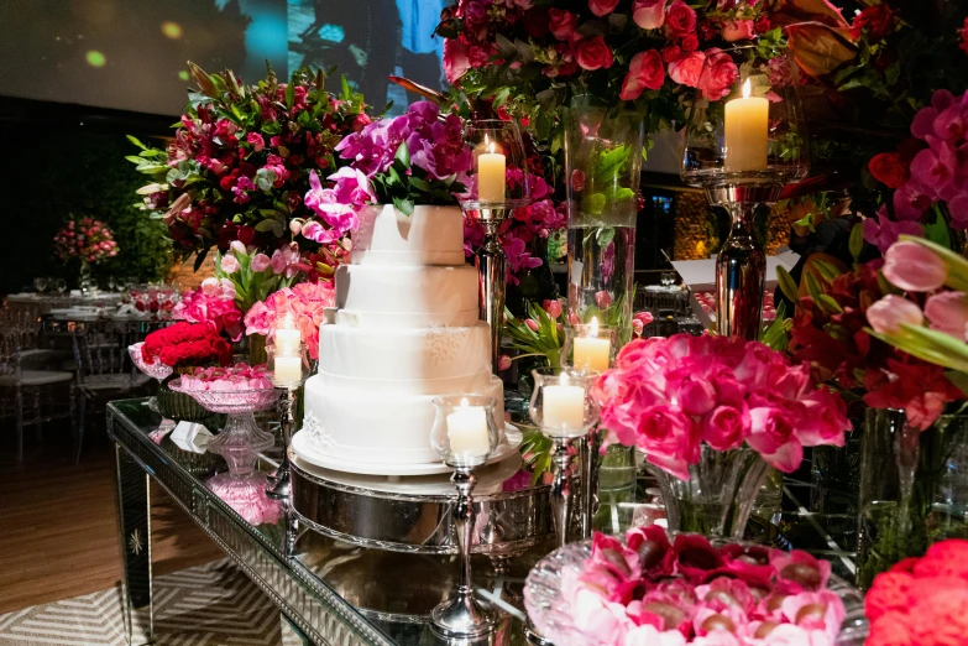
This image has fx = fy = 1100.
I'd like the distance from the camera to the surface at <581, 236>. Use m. 2.039 m
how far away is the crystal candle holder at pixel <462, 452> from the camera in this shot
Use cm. 154.9 cm
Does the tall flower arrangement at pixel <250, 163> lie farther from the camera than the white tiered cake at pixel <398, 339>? yes
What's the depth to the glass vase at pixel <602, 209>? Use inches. 79.1 in
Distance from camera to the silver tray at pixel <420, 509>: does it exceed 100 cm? yes
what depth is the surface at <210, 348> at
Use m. 2.735 m
